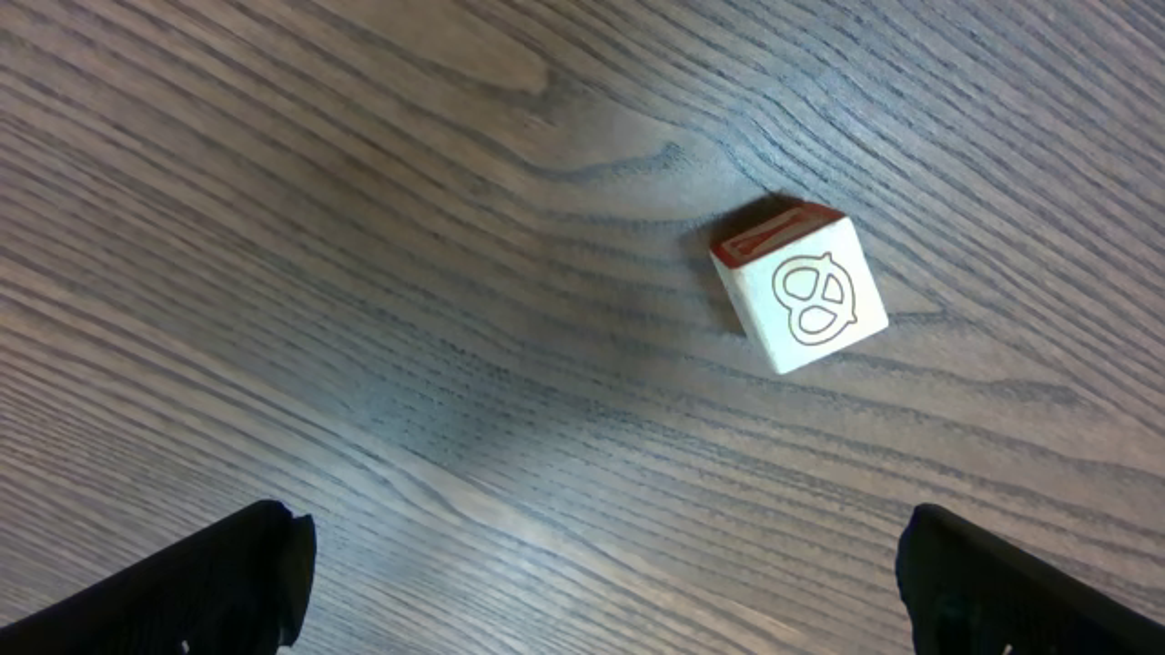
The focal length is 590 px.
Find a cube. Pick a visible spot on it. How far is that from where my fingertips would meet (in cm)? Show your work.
Where the fingertips would meet: pixel (579, 538), depth ≈ 9.5 cm
Cube: pixel (794, 270), depth ≈ 13.9 cm
Ahead = object depth - fingertip depth = 13.9 - 9.5 = 4.4 cm
Right of the fingertips ≈ 5.0 cm
Down from the fingertips ≈ -4.8 cm
Total distance = sqrt(ahead^2 + right^2 + down^2) = sqrt(4.4^2 + 5.0^2 + (-4.8)^2) = 8.2 cm
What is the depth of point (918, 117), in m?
0.157
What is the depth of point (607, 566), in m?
0.202
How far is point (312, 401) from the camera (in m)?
0.183
